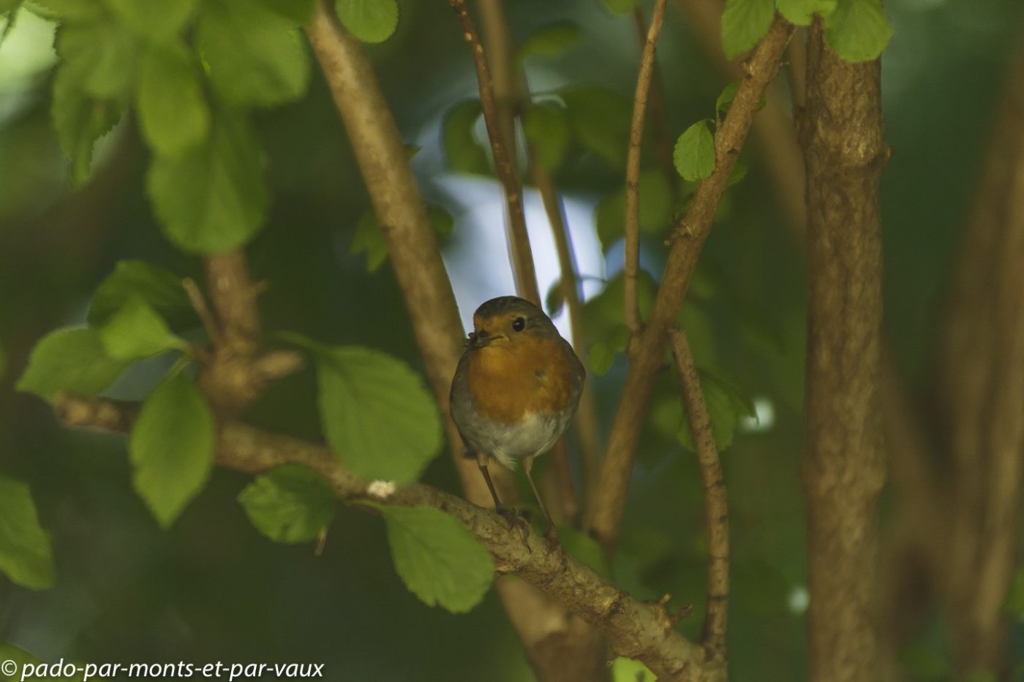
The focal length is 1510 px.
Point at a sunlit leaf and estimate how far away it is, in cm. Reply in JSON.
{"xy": [171, 446], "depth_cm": 86.0}
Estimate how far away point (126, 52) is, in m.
0.807
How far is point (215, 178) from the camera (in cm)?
82.6
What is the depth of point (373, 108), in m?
1.191
